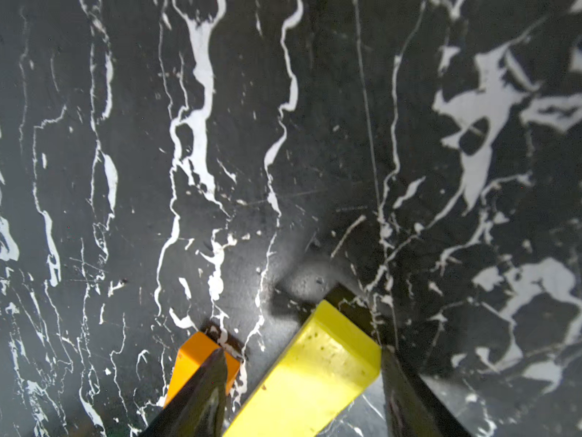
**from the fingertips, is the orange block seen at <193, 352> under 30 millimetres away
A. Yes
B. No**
B

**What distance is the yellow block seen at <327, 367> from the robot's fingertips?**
0.8 centimetres.

